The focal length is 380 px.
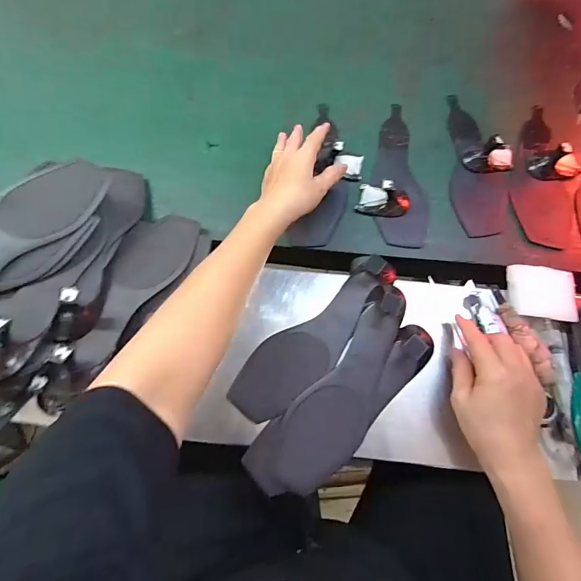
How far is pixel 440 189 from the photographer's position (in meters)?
0.510

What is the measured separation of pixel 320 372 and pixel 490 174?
0.367 metres

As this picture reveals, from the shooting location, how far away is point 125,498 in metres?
0.239

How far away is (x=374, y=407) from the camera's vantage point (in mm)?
419

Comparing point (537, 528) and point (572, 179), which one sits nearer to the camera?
point (537, 528)

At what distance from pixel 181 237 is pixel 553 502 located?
467mm

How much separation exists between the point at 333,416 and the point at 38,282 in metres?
0.343

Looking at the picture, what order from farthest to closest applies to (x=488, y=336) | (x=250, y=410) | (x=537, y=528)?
(x=250, y=410) → (x=488, y=336) → (x=537, y=528)

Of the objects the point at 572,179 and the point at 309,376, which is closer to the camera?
the point at 309,376

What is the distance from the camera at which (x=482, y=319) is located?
425 mm

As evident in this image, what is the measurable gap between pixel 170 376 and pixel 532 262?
1.488 feet

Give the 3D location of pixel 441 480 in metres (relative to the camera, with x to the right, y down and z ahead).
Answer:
(0.173, 0.212, 0.442)

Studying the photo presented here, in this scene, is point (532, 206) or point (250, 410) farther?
point (532, 206)

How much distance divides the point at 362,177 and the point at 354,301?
194 millimetres

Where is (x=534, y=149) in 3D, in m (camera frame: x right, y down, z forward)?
(0.364, -0.209, 0.510)

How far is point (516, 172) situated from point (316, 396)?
42.0cm

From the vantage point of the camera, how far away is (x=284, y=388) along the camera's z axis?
428mm

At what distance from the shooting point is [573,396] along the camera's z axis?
0.385 m

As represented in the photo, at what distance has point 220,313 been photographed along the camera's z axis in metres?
0.355

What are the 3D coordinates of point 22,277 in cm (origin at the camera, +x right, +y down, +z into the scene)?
(-27.3, -1.7, 42.5)

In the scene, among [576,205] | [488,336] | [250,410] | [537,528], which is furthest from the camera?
[576,205]

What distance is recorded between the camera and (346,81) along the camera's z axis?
58.2 cm

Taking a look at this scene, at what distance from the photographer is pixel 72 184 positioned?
1.418 ft
